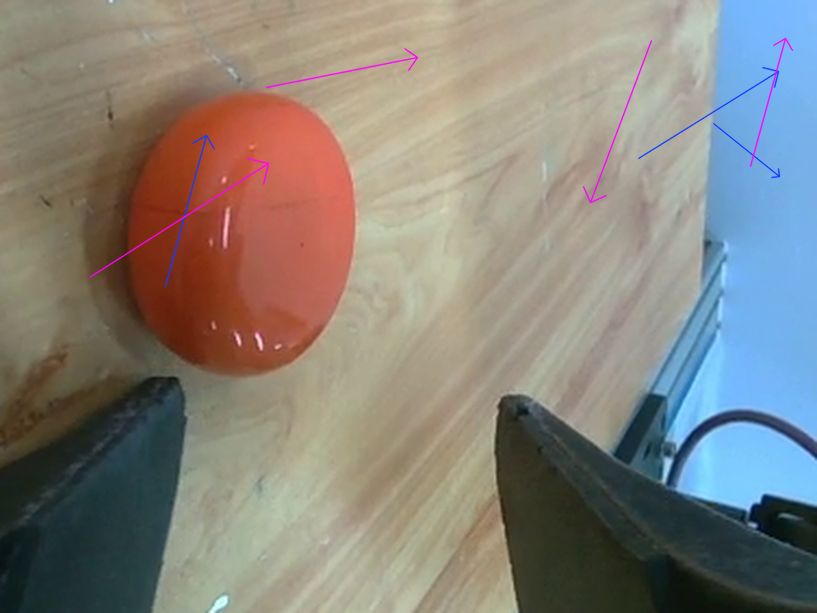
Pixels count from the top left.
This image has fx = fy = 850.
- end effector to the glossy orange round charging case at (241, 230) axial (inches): 0.5
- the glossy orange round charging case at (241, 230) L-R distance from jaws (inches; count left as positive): 0.5
